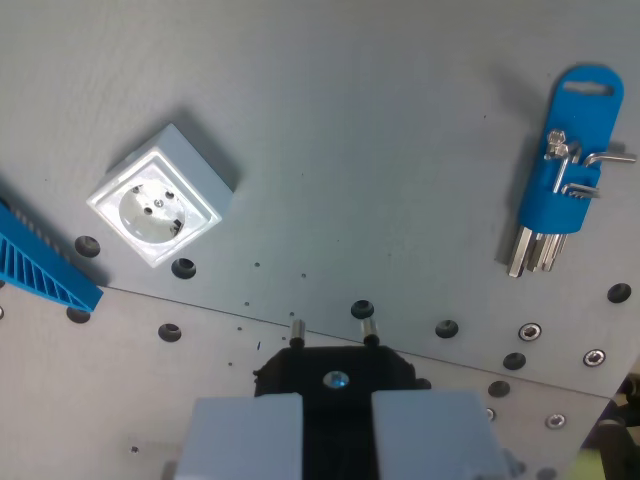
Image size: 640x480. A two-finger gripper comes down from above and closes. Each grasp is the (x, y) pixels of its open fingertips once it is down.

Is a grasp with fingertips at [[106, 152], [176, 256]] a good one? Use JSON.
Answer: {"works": true}

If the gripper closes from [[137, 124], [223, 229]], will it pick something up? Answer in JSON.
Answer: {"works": true}

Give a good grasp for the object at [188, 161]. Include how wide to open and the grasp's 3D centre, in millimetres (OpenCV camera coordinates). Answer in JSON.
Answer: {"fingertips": [[96, 163], [222, 224]], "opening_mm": 87, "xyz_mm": [-104, -29, 406]}

